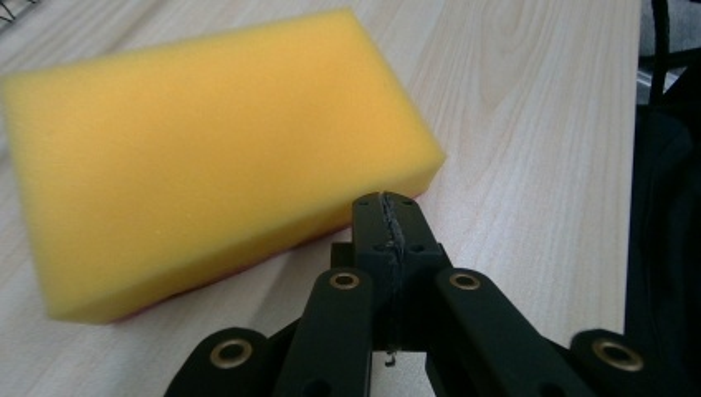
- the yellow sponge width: 3 in
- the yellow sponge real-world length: 4 in
